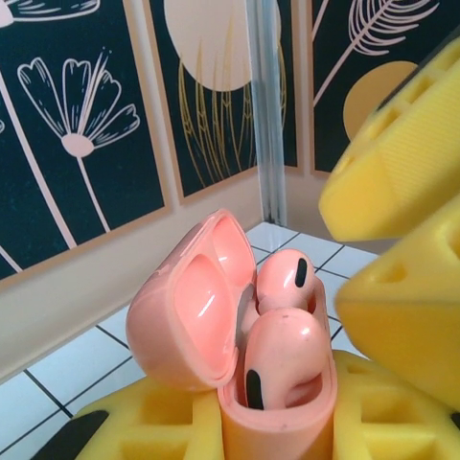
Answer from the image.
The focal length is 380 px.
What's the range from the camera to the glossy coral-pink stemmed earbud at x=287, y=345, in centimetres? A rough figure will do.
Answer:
6 centimetres.
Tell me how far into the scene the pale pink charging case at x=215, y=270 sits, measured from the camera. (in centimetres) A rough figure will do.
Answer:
8 centimetres.
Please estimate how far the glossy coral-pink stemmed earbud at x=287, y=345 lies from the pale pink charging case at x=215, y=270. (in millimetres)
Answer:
25 millimetres.
